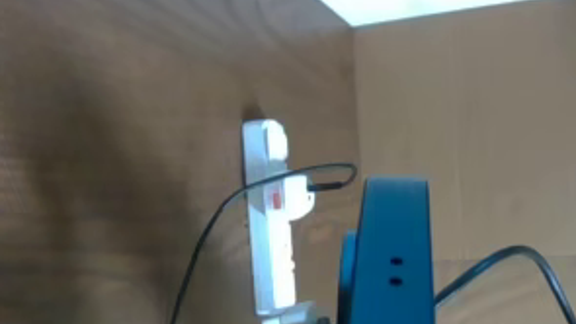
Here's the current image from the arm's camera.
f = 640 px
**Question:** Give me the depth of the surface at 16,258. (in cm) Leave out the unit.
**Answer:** 39.6

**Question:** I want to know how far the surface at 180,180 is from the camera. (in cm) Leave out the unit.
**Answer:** 56.8

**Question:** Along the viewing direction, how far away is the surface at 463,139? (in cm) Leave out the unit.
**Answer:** 99.8

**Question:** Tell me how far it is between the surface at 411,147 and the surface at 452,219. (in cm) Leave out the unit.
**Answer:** 13.7

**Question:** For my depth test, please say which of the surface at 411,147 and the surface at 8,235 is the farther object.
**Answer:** surface at 411,147

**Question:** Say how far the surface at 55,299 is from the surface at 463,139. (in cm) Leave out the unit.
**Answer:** 72.8

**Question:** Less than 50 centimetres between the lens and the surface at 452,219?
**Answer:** no

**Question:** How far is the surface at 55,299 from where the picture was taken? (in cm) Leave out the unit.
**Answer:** 42.2

